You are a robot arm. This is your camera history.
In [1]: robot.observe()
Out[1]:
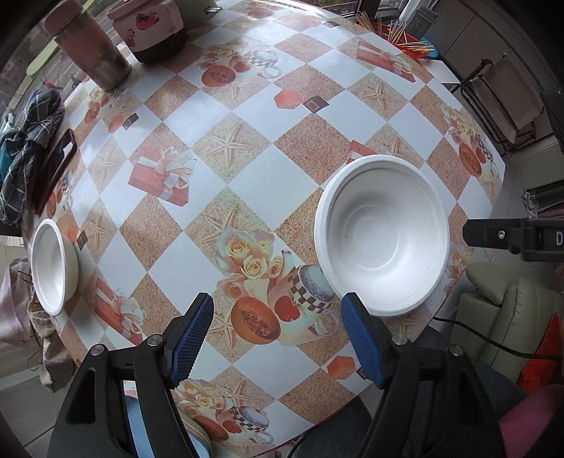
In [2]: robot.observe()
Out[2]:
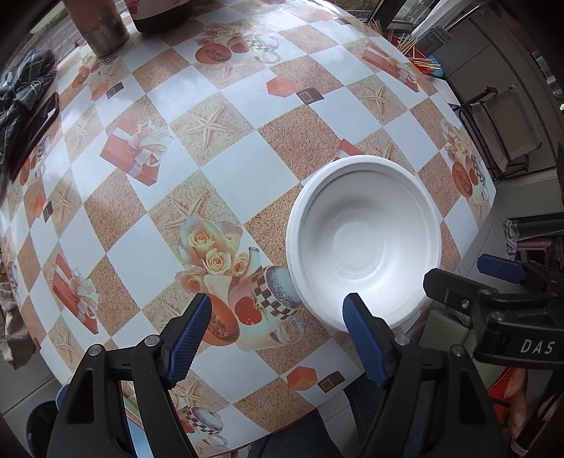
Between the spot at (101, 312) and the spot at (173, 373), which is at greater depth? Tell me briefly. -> I'd go with the spot at (101, 312).
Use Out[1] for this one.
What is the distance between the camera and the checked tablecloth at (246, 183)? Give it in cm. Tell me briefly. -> Around 20.1 cm.
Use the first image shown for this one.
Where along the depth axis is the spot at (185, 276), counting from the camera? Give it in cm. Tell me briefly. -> I'd say 19.6 cm.
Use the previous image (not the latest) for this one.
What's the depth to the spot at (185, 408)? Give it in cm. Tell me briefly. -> It's about 18.6 cm away.
